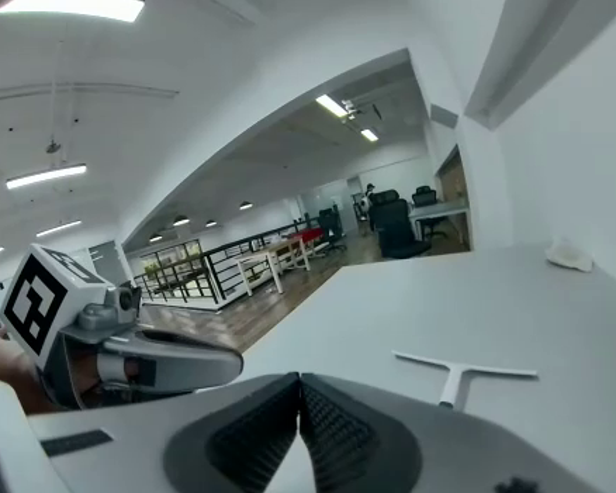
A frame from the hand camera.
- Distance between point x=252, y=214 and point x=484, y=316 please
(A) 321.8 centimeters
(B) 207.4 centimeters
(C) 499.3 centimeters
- C
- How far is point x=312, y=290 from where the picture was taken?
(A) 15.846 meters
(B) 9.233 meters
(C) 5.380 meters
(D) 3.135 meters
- D
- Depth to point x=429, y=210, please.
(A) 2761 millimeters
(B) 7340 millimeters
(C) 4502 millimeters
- A
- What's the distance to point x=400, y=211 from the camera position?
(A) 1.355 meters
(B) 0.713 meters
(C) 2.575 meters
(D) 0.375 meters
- C
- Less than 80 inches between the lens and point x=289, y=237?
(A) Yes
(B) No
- B
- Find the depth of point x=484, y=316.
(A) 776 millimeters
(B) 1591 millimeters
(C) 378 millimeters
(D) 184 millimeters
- C
